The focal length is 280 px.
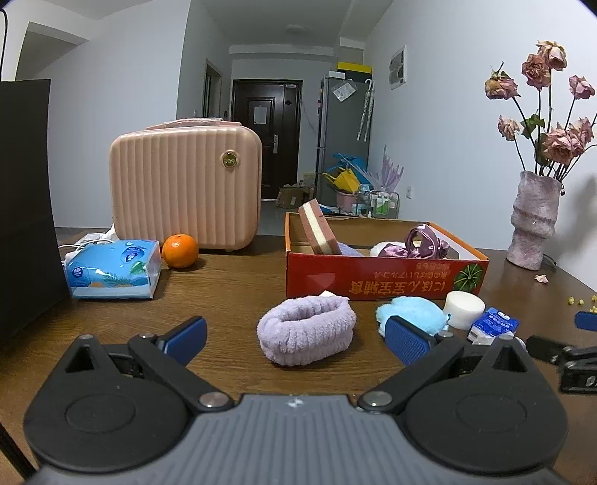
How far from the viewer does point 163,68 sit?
215.8 centimetres

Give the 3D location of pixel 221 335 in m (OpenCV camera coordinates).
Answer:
(-0.088, 0.106, 0.299)

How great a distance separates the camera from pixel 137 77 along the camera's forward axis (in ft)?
7.064

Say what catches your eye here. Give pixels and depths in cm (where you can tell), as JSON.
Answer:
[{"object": "blue plush", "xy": [412, 317]}, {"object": "pink hard case", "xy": [186, 187], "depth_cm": 47.4}, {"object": "lilac towelling band", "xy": [306, 334]}, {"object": "red cardboard box", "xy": [384, 278], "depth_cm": 37.7}, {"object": "blue tissue packet", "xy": [113, 269], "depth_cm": 32.4}, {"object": "pink sponge", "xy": [317, 231], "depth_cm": 37.0}]

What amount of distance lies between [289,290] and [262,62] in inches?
193.32

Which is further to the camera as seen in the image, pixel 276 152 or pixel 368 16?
pixel 276 152

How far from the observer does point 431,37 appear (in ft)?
4.296

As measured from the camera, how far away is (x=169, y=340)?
0.099 meters

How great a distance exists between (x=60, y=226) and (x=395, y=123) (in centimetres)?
398.1

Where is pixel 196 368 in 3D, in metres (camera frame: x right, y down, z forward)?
(-0.102, 0.125, 0.245)

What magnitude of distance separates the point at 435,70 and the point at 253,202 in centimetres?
162.8

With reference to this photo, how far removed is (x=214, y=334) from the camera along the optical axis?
0.985ft

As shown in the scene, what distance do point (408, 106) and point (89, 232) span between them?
2.148 m

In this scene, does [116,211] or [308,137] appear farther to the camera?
[308,137]

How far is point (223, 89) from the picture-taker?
12.631 feet

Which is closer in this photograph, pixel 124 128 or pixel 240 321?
pixel 240 321

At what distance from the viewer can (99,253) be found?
339 millimetres

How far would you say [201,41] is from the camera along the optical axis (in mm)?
2539
